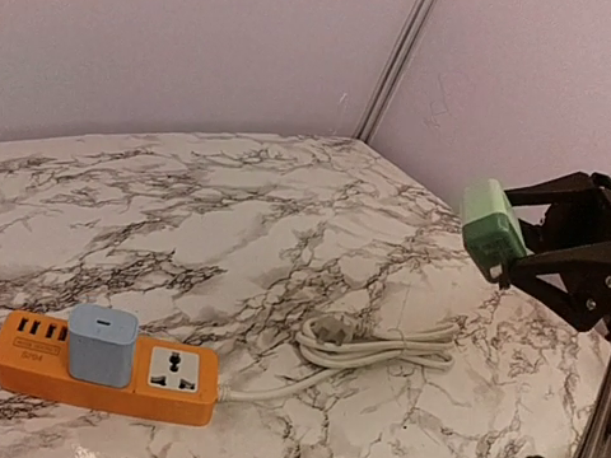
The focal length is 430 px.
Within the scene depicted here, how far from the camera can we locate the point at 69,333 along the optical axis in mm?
217

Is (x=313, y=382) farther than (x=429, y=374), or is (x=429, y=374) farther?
(x=429, y=374)

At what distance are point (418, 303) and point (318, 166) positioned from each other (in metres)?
0.342

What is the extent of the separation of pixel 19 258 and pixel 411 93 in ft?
2.730

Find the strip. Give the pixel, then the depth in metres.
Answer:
(178, 391), 0.260 metres

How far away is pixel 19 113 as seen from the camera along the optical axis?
0.487 metres

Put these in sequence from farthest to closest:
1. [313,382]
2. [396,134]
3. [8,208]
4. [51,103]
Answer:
1. [396,134]
2. [51,103]
3. [8,208]
4. [313,382]

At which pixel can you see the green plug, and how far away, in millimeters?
(494, 228), 202 millimeters

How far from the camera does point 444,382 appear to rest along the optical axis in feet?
1.306

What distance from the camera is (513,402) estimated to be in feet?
1.319

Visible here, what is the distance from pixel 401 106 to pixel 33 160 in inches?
29.80

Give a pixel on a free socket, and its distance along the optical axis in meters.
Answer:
[173, 365], 0.274 meters

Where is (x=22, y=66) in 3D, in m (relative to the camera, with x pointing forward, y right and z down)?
(0.455, -0.369, -0.218)

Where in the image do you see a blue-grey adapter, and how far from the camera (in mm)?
[102,344], 222 mm

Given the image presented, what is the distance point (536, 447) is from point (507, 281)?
10.54 inches

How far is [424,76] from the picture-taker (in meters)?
0.889

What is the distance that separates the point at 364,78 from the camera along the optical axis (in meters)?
0.897

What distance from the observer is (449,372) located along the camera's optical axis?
0.414 metres

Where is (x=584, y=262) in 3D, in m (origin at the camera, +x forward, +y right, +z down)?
(0.194, 0.147, 0.015)

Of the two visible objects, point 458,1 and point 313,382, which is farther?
point 458,1

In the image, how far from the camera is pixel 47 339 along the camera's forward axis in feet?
0.818
